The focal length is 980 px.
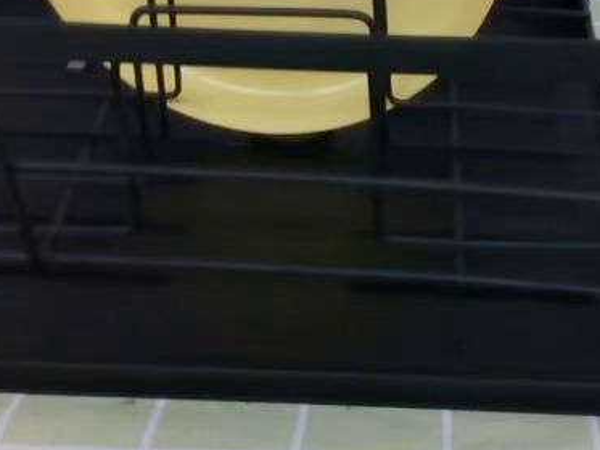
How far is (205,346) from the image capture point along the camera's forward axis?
1.082 ft

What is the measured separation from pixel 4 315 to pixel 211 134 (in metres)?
0.126

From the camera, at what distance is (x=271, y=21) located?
415 millimetres

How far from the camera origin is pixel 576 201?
0.353 meters

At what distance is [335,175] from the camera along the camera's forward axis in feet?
1.333

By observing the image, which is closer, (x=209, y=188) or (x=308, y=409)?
(x=308, y=409)

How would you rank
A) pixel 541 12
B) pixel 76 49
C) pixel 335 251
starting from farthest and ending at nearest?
pixel 541 12 → pixel 335 251 → pixel 76 49

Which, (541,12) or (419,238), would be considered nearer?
(419,238)

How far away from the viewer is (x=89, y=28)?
276 mm

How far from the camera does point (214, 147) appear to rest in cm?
42.1

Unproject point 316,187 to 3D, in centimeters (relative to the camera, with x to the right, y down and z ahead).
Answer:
(0.6, -1.5, 39.5)

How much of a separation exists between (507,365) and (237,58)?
0.439 ft

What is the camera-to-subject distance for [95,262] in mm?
357

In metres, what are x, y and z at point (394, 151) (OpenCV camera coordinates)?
(0.040, -0.031, 0.416)

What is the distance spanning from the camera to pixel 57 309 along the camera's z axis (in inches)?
13.59

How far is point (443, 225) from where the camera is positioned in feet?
1.229

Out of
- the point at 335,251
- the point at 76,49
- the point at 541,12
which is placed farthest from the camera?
the point at 541,12

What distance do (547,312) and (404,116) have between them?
132mm

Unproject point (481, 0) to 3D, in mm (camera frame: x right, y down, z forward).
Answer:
(70, -87, 377)

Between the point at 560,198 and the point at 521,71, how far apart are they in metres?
0.095

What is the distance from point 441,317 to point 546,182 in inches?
3.82

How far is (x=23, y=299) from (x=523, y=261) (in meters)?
0.180
